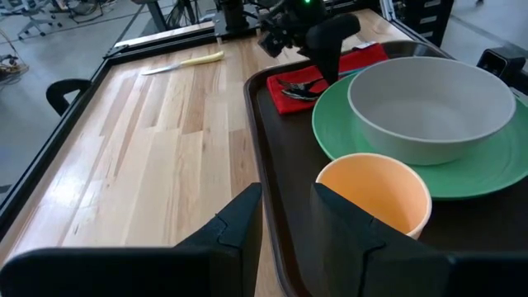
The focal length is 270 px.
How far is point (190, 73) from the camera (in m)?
0.629
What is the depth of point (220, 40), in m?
0.723
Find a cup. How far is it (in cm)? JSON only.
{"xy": [375, 190], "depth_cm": 25.2}
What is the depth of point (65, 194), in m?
0.403
